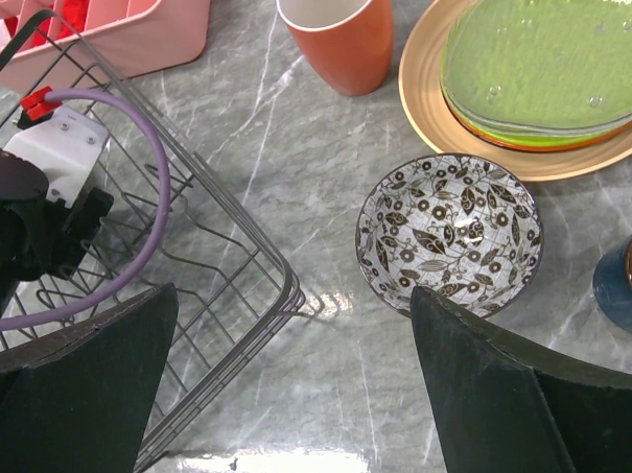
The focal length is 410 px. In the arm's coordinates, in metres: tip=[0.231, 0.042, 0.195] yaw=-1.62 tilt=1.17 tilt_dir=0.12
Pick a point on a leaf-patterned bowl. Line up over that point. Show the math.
Leaf-patterned bowl: pixel (449, 225)
Going straight down, the gripper lands at: (391, 326)
Offset right in the image ~ 0.050 m
Offset up in the image ~ 0.075 m
Image right, in the arm's axes = (cos(yaw), sin(yaw)) = (cos(-1.62), sin(-1.62)) = (-0.049, -0.999)
Image up, in the arm's axes = (-sin(yaw), cos(yaw)) = (0.999, -0.049)
Move = offset right * image right + offset up * image up = 0.050 * (-0.049, -0.999) + 0.075 * (0.999, -0.049) = (0.072, -0.054) m
Goal = tip + move = (0.231, 0.042) + (0.072, -0.054) = (0.303, -0.012) m
Distance to move = sqrt(0.072**2 + (-0.054)**2) = 0.090 m
Lined up before the move (within 0.02 m)? 0.090 >= 0.02, so no
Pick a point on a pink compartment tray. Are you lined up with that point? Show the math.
Pink compartment tray: pixel (145, 34)
Going straight down, the gripper lands at: (391, 326)
Offset right in the image ~ -0.226 m
Offset up in the image ~ 0.297 m
Image right, in the arm's axes = (cos(yaw), sin(yaw)) = (cos(-1.62), sin(-1.62)) = (-0.049, -0.999)
Image up, in the arm's axes = (-sin(yaw), cos(yaw)) = (0.999, -0.049)
Move = offset right * image right + offset up * image up = -0.226 * (-0.049, -0.999) + 0.297 * (0.999, -0.049) = (0.308, 0.211) m
Goal = tip + move = (0.231, 0.042) + (0.308, 0.211) = (0.539, 0.253) m
Distance to move = sqrt(0.308**2 + 0.211**2) = 0.373 m
Lined up (within 0.02 m)? 0.373 >= 0.02, so no
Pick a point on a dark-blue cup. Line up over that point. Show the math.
Dark-blue cup: pixel (612, 280)
Going straight down, the gripper lands at: (391, 326)
Offset right in the image ~ 0.136 m
Offset up in the image ~ 0.020 m
Image right, in the arm's axes = (cos(yaw), sin(yaw)) = (cos(-1.62), sin(-1.62)) = (-0.049, -0.999)
Image up, in the arm's axes = (-sin(yaw), cos(yaw)) = (0.999, -0.049)
Move = offset right * image right + offset up * image up = 0.136 * (-0.049, -0.999) + 0.020 * (0.999, -0.049) = (0.013, -0.137) m
Goal = tip + move = (0.231, 0.042) + (0.013, -0.137) = (0.244, -0.095) m
Distance to move = sqrt(0.013**2 + (-0.137)**2) = 0.138 m
Lined up before the move (within 0.02 m)? 0.138 >= 0.02, so no
